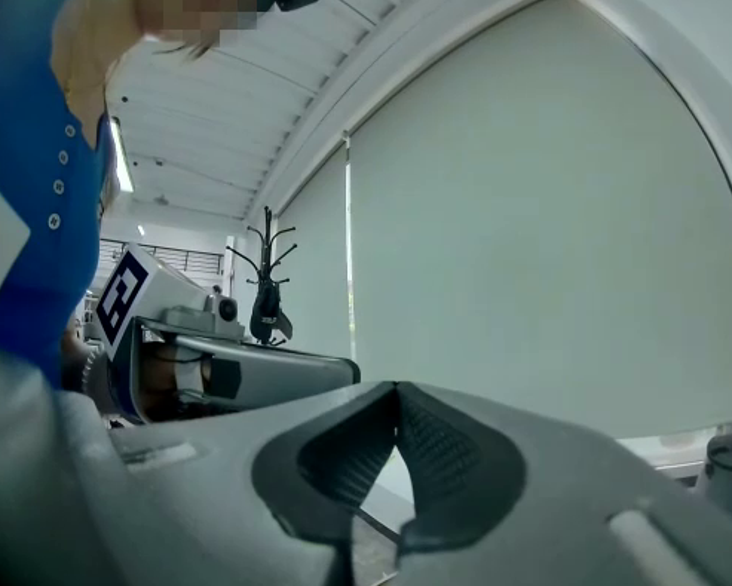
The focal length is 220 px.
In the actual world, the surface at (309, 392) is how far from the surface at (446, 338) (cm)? 86.6 cm
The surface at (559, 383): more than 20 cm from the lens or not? Yes
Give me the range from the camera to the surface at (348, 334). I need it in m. 1.469 m
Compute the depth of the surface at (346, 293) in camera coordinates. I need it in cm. 150.0 cm
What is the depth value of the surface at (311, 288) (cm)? 193.5 cm
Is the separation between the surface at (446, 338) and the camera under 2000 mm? Yes
